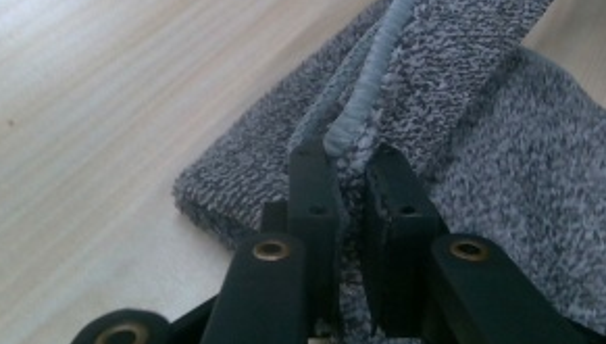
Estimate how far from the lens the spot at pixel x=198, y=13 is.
approximately 7.6 inches
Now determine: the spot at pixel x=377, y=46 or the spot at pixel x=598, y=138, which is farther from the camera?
the spot at pixel x=598, y=138
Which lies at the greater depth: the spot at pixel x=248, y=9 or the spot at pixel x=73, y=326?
the spot at pixel x=248, y=9
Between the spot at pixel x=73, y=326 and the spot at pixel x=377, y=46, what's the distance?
approximately 4.5 inches
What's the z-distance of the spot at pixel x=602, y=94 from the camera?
approximately 8.0 inches
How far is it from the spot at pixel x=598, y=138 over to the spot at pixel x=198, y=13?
approximately 6.8 inches
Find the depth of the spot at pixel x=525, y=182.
approximately 6.5 inches
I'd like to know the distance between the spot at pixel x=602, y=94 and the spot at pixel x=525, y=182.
approximately 3.0 inches
